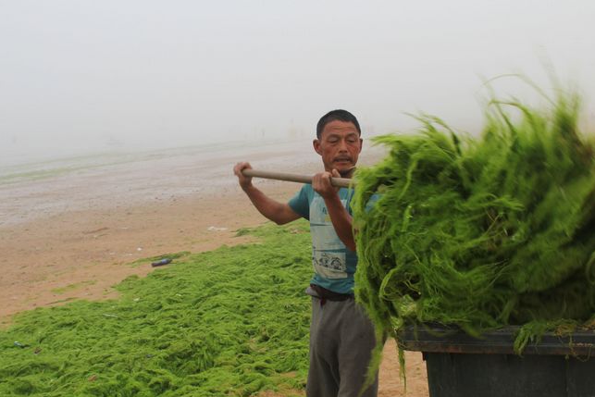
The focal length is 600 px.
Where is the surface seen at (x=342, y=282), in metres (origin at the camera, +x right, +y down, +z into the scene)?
(0.22, 0.40, 2.84)

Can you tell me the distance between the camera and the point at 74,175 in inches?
1190

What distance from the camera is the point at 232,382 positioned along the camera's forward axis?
470 centimetres

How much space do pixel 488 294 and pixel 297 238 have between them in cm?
814

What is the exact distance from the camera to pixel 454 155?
2138 mm

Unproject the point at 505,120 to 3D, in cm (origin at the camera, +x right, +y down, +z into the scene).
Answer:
(74, -28, 212)

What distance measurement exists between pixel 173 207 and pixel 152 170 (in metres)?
14.5

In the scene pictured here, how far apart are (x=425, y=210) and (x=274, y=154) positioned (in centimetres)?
3770

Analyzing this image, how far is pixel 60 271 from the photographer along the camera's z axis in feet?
33.2

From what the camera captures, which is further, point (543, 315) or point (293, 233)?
point (293, 233)

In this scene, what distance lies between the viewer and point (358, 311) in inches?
110

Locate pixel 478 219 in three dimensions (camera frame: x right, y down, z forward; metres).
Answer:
(0.61, 0.07, 2.01)

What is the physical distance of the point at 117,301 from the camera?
24.3 feet

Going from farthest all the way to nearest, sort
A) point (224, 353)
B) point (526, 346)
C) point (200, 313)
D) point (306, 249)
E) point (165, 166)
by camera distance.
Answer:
point (165, 166), point (306, 249), point (200, 313), point (224, 353), point (526, 346)

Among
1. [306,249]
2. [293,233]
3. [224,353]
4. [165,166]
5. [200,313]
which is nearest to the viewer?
[224,353]

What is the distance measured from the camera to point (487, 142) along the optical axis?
6.97 ft

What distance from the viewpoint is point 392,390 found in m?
4.54

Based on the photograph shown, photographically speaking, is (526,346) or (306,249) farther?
(306,249)

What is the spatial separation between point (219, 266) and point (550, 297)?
6851mm

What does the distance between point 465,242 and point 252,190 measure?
5.61 ft

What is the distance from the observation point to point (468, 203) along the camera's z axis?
200 centimetres

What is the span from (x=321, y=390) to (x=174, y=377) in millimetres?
2169

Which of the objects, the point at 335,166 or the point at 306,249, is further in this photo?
the point at 306,249
